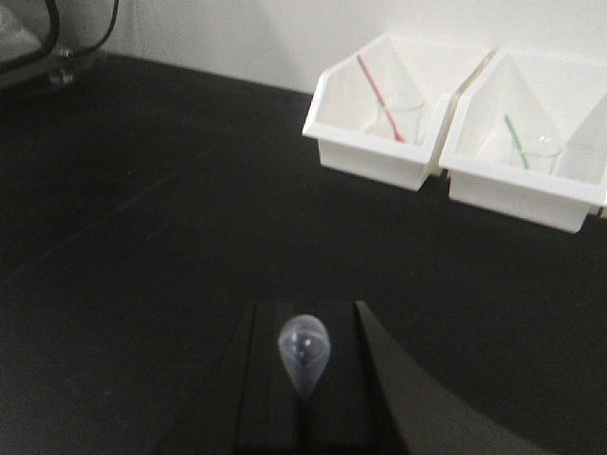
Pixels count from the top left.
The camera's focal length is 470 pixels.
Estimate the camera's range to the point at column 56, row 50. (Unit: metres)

0.798 m from the camera.

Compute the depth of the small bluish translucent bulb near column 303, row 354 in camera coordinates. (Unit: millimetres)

That's 94 mm.

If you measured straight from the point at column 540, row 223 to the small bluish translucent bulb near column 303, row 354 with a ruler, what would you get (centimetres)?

Roughly 44.1 cm.

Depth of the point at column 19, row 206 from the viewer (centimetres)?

Its depth is about 53.3 cm.

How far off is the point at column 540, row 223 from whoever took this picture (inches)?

18.4 in.

